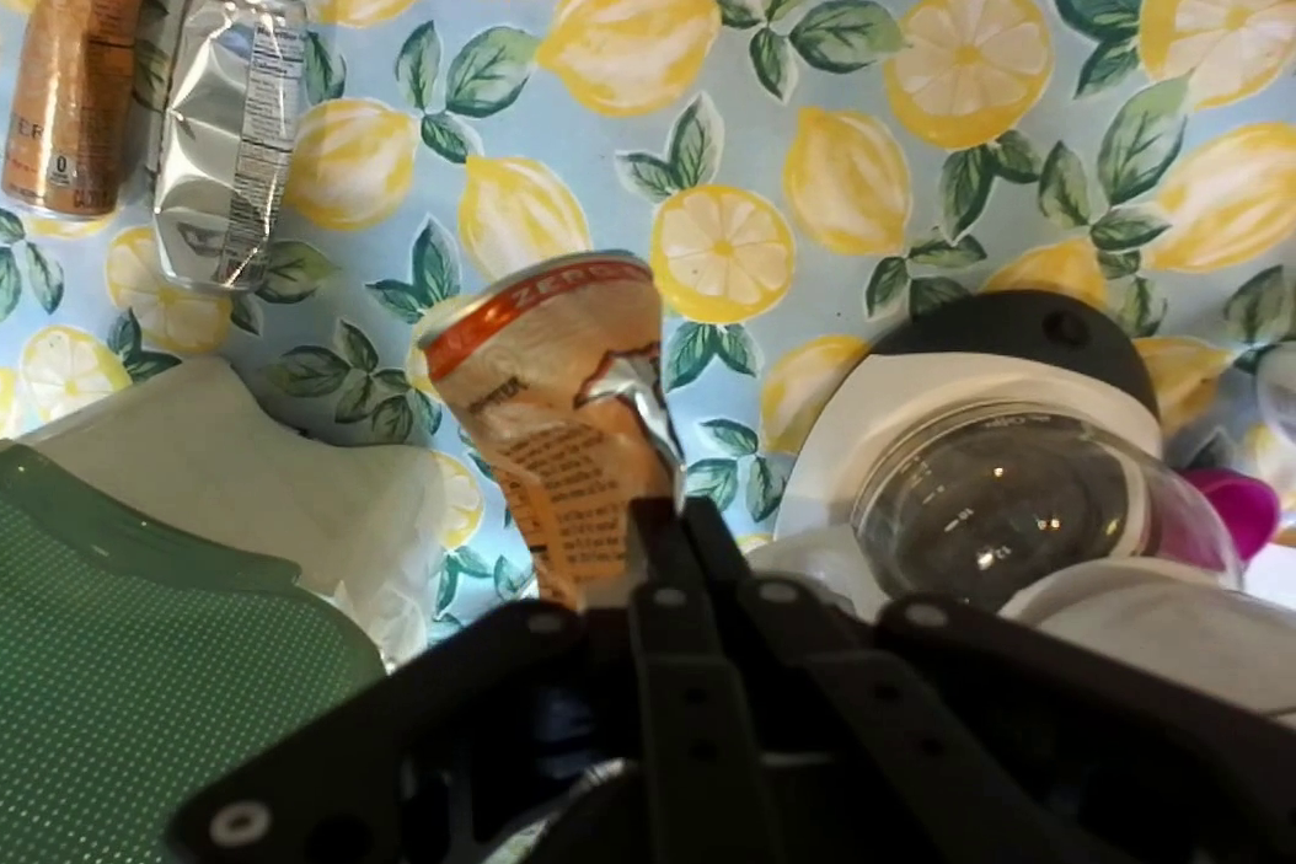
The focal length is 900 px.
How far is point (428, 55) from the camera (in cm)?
47.9
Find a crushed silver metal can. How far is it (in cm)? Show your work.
Pixel: (234, 106)
Edge pixels: (162, 129), (291, 151)
Apparent span = √((291 − 162)² + (151 − 129)²) = 131 px
Physical span ≈ 6.4 cm
Distance from the camera = focal length × physical span ÷ apparent span = 900 × 6.4 ÷ 131 = 44.0 cm
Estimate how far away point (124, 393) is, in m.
0.458
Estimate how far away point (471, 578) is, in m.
0.597
